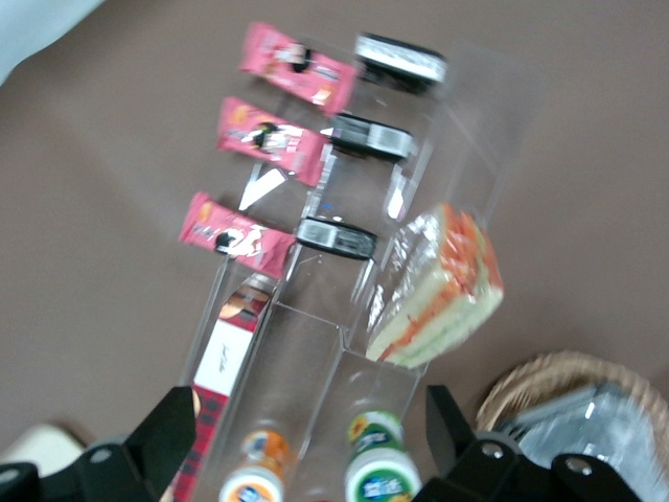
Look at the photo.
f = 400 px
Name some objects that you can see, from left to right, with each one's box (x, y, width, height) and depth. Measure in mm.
1. white plastic object: [0, 424, 85, 53], 547 mm
2. pink snack packet: [179, 192, 116, 86], 445 mm
3. clear plastic organizer: [181, 45, 360, 457], 532 mm
4. pink snack packet: [217, 97, 110, 90], 432 mm
5. orange white bottle: [218, 430, 72, 72], 365 mm
6. pink snack packet: [239, 22, 117, 94], 422 mm
7. white green bottle: [346, 411, 75, 91], 298 mm
8. wrapped sandwich: [367, 204, 136, 163], 262 mm
9. wicker basket: [477, 351, 192, 125], 497 mm
10. clear plastic package: [495, 384, 174, 118], 458 mm

